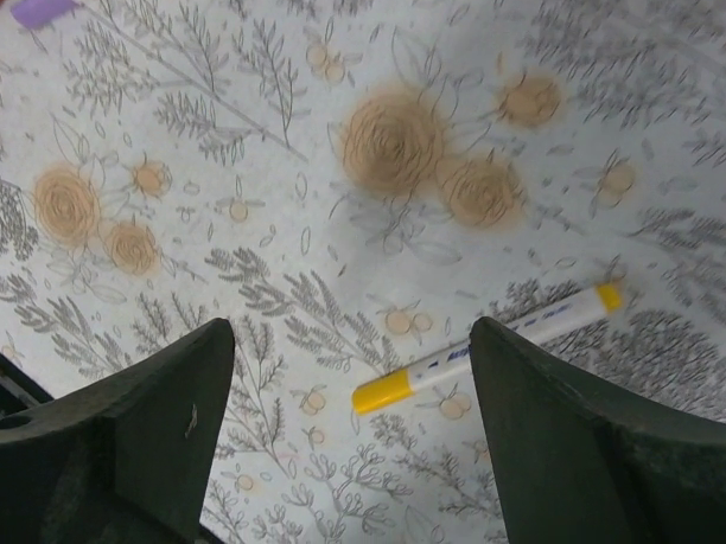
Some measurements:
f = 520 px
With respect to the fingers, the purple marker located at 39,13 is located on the left.
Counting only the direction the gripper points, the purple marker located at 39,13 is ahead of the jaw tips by 155mm.
